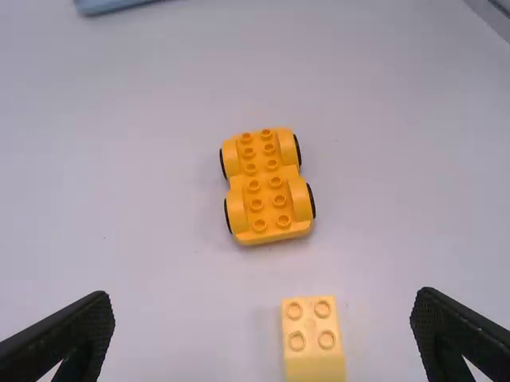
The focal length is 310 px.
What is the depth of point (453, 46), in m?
0.316
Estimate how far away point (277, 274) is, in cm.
21.6
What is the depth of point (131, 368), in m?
0.195
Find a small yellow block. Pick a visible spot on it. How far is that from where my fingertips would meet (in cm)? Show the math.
Where the fingertips would meet: at (263, 306), depth: about 9.5 cm
Small yellow block: at (314, 341), depth: about 17.3 cm
Ahead = object depth - fingertip depth = 17.3 - 9.5 = 7.8 cm
Right of the fingertips: about 2.9 cm
Down from the fingertips: about 4.8 cm
Total distance = sqrt(ahead^2 + right^2 + down^2) = sqrt(7.8^2 + 2.9^2 + 4.8^2) = 9.6 cm
